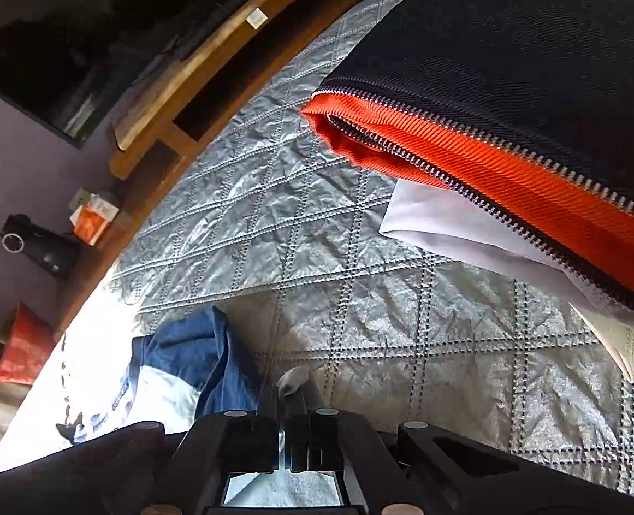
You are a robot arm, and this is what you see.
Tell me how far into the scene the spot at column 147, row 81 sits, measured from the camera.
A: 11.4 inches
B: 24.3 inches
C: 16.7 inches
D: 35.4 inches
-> D
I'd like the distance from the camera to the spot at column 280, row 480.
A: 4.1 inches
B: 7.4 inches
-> B
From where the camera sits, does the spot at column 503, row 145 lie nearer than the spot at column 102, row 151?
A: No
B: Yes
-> B
